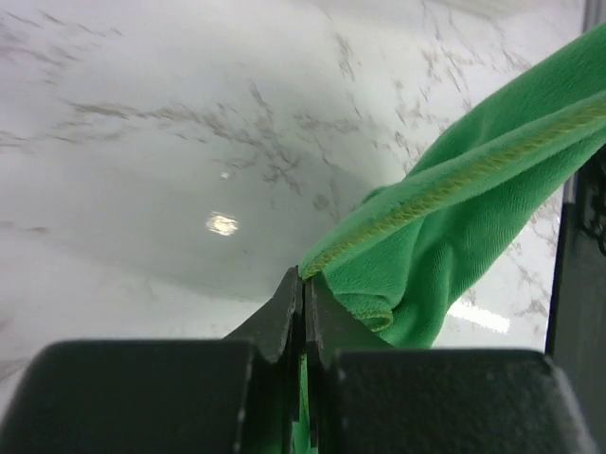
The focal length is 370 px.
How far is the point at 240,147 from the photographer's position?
25.1 centimetres

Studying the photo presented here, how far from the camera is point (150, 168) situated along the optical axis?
0.735ft

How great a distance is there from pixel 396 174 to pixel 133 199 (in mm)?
200

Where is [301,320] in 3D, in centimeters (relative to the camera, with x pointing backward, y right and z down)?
(-9.5, -0.2, 2.4)

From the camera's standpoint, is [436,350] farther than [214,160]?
No

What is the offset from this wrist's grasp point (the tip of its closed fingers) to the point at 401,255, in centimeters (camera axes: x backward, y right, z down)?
(-2.7, 4.6, -0.6)

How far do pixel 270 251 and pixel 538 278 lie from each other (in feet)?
0.956

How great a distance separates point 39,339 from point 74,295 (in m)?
0.026

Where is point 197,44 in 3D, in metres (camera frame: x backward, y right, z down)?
(-0.245, -0.074, -0.122)

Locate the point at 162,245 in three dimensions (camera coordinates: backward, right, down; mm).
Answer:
(-223, -88, 10)

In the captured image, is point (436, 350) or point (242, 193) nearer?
point (436, 350)

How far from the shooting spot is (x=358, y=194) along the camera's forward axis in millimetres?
288

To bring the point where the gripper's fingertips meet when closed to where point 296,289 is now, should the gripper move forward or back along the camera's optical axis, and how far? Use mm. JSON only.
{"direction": "back", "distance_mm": 34}

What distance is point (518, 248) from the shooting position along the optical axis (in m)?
0.367

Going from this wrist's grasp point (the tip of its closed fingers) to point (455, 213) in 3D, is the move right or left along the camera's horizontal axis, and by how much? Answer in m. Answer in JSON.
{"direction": "right", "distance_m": 0.075}

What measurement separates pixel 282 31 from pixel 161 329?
22.5 cm

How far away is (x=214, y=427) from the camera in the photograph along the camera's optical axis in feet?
0.098

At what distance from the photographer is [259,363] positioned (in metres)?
0.040

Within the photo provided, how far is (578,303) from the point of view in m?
0.397

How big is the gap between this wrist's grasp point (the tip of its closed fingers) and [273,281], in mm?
105

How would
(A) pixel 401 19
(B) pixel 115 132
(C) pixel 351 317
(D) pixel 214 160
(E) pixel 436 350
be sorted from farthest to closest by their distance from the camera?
1. (A) pixel 401 19
2. (D) pixel 214 160
3. (B) pixel 115 132
4. (C) pixel 351 317
5. (E) pixel 436 350

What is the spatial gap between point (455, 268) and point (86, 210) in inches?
8.22

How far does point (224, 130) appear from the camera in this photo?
24.7cm

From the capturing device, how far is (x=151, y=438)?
0.029 metres

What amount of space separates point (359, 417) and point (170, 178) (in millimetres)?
222

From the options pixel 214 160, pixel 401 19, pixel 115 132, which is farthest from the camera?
pixel 401 19

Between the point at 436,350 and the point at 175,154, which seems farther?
the point at 175,154
